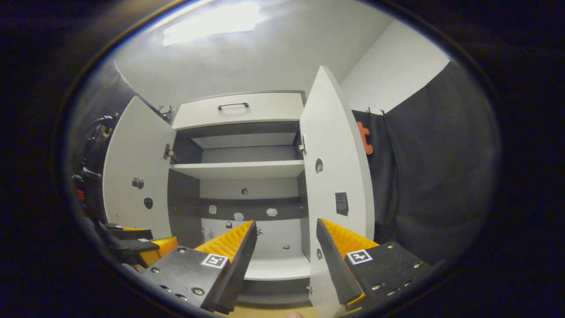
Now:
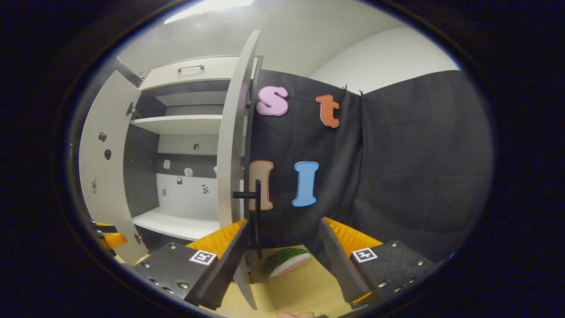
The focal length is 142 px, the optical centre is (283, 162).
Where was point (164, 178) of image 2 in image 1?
[211, 223]
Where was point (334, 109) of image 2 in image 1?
[366, 136]
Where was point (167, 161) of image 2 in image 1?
[212, 207]
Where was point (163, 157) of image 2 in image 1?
[208, 202]
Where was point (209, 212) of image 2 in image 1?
[266, 251]
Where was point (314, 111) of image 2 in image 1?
hidden
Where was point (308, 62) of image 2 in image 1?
hidden
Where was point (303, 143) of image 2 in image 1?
hidden
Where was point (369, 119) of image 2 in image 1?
[396, 137]
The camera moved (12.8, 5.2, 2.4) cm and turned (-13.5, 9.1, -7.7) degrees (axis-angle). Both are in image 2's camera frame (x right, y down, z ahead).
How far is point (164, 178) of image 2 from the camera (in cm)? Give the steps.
Same point in image 1: (211, 223)
Lens distortion: too large to triangulate
Depth by eye ≈ 51.3 cm
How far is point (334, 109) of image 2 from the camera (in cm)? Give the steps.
Same point in image 1: (366, 136)
Lens distortion: too large to triangulate
Depth by eye ≈ 86.1 cm
